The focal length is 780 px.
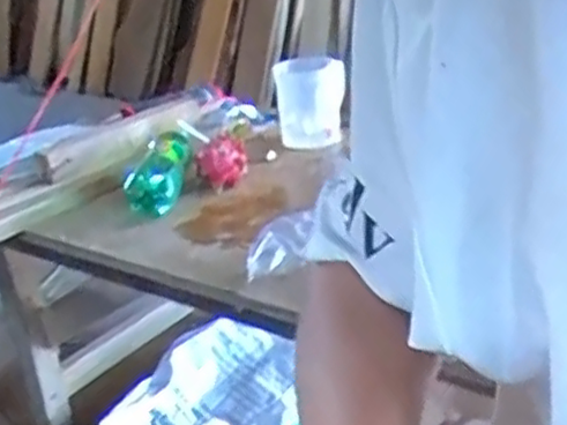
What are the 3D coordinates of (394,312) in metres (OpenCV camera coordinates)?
(0.051, 0.046, 0.358)

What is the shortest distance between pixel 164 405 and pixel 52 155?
0.607m

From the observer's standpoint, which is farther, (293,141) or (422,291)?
(293,141)

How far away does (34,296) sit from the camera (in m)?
1.462

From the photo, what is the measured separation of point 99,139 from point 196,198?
0.251 meters

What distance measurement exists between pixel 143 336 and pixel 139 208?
2.140 ft

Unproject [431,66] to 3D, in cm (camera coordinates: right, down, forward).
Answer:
(4.7, -4.6, 24.9)

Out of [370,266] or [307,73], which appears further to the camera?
[307,73]

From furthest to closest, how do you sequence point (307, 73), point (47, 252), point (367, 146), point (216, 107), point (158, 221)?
point (216, 107), point (307, 73), point (47, 252), point (158, 221), point (367, 146)

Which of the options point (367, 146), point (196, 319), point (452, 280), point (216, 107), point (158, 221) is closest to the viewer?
point (452, 280)

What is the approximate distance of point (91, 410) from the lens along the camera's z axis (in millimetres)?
1724

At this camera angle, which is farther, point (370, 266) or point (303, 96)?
point (303, 96)

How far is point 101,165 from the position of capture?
1449mm

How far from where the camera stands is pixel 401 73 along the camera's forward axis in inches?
10.64

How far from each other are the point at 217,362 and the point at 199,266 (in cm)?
61.2

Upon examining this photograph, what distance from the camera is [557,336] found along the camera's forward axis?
0.765 feet

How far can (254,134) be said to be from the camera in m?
1.603

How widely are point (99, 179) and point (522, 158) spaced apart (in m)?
1.260

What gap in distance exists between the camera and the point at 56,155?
1.408 metres

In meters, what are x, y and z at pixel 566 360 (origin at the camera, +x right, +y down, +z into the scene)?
(0.083, 0.044, 0.233)

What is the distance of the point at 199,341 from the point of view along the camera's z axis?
175.9 cm

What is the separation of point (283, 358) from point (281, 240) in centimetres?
71.5

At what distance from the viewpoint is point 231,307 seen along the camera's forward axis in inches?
42.88
